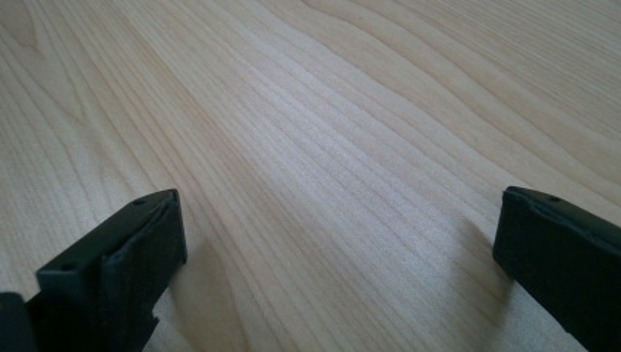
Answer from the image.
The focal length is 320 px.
Range to point (240,22)? Answer in a sentence.
It's about 0.143 meters away.
Quick one: depth of point (95,85)? Tell me briefly.
Approximately 0.126 meters.
Give the depth of point (612,198) relative to the camera. Answer in a sentence.
The camera is 0.104 meters from point (612,198).
Estimate the real-world distance between point (612,198) and point (95,85). Tell me briefly.
Estimated: 0.191 meters.
How far back from the lens is point (444,21)? Tell me briefly.
Maybe 0.144 meters.
camera to point (18,134) distance pls
Answer in a sentence.
Point (18,134) sits about 0.116 meters away.
Distance from camera to point (109,145): does it exceed 0.2 meters?
no
Say the depth of point (306,112). Answer in a sentence.
It's roughly 0.120 meters from the lens.
